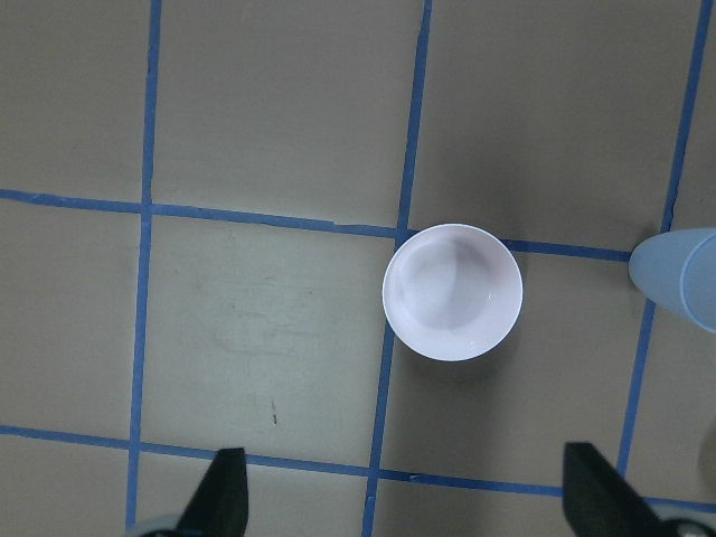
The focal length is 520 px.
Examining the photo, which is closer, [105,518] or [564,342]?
[564,342]

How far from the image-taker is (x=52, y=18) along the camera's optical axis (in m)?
0.466

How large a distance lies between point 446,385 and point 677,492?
25.3 cm

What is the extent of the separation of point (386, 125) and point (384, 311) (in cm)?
17.2

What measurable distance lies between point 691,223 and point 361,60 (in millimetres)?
335

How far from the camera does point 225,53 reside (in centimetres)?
46.6

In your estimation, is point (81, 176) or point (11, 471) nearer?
point (81, 176)

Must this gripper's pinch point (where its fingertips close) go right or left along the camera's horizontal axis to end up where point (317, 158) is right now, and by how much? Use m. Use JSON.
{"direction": "left", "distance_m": 0.053}

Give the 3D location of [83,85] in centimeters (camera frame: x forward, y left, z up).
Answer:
(47.3, 25.4, 16.9)

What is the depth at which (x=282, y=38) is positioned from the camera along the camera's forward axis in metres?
0.463

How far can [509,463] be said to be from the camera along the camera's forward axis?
50.9 cm

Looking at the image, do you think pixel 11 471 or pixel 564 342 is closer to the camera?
pixel 564 342

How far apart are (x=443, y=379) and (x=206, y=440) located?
0.242m

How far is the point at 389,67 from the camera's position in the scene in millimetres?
464

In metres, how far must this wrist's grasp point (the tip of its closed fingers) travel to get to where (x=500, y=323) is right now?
0.316

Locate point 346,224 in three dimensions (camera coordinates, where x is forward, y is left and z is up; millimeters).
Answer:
(484, 14, 43)

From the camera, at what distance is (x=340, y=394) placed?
50.5cm

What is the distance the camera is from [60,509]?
53.0 centimetres

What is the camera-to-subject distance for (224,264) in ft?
1.613

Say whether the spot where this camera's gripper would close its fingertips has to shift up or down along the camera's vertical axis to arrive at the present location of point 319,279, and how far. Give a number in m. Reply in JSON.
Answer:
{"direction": "up", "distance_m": 0.049}

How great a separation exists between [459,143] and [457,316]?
159 mm

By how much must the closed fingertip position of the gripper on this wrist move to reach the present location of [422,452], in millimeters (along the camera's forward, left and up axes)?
(350, -48, -122)

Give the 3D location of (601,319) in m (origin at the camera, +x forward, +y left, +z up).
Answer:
(0.488, -0.226, -0.046)

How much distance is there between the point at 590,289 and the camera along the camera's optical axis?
48.5 centimetres

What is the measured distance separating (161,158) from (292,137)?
123 millimetres
